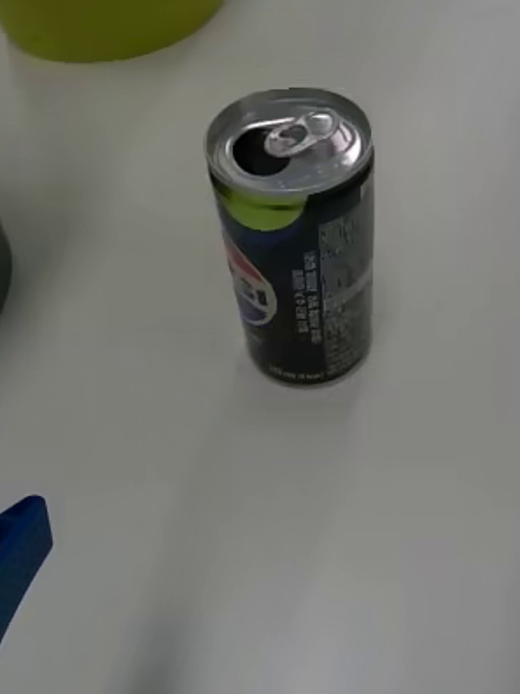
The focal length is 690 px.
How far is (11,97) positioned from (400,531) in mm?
347

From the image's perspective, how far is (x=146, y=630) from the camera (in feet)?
0.766

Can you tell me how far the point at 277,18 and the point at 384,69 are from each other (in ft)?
0.305

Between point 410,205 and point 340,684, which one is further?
point 410,205

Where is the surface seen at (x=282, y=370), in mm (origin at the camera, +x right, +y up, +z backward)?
(9, -9, -272)

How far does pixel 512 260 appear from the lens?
12.02 inches

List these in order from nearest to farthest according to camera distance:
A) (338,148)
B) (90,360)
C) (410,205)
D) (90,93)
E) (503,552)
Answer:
(338,148) → (503,552) → (90,360) → (410,205) → (90,93)

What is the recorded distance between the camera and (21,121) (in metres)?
0.408

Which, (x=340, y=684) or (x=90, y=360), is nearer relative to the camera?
(x=340, y=684)

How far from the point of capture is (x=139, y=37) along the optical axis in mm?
427

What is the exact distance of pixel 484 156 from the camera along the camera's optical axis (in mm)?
347

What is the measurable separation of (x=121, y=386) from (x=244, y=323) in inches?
2.44

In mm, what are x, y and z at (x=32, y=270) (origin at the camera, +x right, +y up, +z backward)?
(-108, 37, -336)

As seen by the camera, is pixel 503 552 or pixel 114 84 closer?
pixel 503 552

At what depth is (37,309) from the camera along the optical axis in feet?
1.050

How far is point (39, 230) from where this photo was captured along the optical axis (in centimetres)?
35.1

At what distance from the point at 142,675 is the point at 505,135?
30.4cm

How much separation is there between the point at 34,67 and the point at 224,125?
282 mm

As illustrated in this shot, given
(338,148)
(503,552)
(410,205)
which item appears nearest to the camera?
(338,148)

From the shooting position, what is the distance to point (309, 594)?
9.18 inches

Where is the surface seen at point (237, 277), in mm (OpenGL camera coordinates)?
(-8, 24, -242)

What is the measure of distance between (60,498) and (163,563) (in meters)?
0.049

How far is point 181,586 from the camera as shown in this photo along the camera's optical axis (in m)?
0.240
